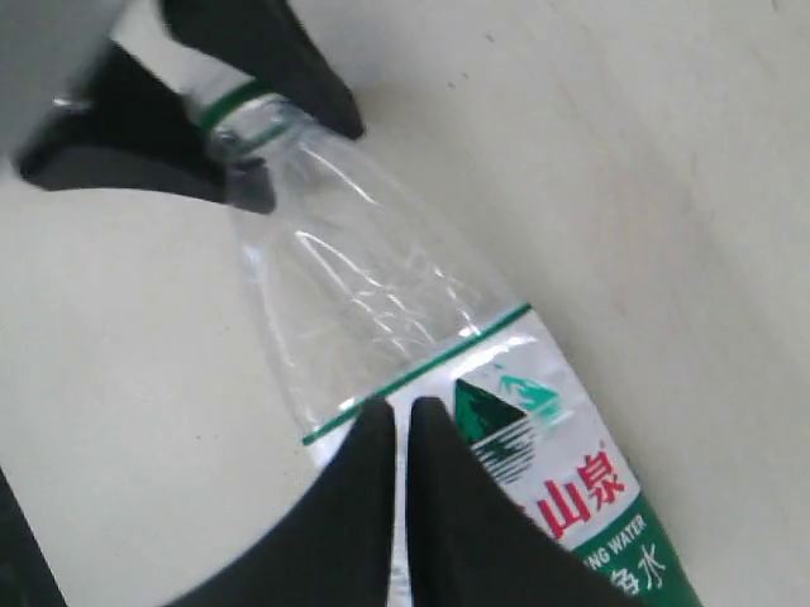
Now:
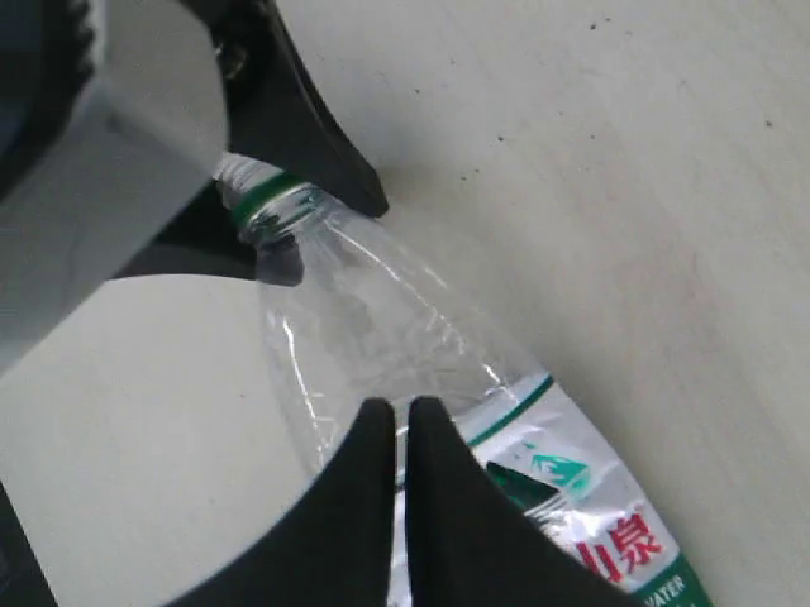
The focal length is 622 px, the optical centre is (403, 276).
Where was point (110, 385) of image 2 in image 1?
[89, 321]
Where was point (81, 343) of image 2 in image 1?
[58, 279]
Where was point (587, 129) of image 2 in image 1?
[586, 33]
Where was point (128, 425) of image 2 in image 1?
[108, 362]
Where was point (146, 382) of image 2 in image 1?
[126, 317]
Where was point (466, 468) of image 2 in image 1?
on the gripper
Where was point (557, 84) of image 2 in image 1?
out of view
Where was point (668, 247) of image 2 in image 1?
[667, 155]
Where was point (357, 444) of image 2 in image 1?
on the gripper
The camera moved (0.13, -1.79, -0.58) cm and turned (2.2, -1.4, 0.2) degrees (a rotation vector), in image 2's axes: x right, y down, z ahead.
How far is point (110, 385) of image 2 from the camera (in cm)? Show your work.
In image 1: (89, 321)
Lens distortion: small
With the camera's turn undone = (89, 321) rotated by (-2.2, 1.4, -0.2) degrees = (107, 345)
Shift in y = 345 - 385 = -40 px
Pixels from centre = 345 - 276 = 69 px
Depth = (focal length * move down - pixels from centre * move ahead) / shift = (622 * (-1.79) - 69 * (-0.58)) / (-40) = (-1113.38 - (-40.02)) / (-40) = -1073.36 / (-40) = 26.8 cm
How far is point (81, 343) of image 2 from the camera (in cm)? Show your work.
In image 1: (58, 279)
Lens distortion: small
With the camera's turn undone = (58, 279) rotated by (-2.2, 1.4, -0.2) degrees = (77, 304)
Shift in y = 304 - 343 = -39 px
Pixels from centre = 304 - 276 = 28 px
Depth = (focal length * move down - pixels from centre * move ahead) / shift = (622 * (-1.79) - 28 * (-0.58)) / (-39) = (-1113.38 - (-16.24)) / (-39) = -1097.14 / (-39) = 28.1 cm
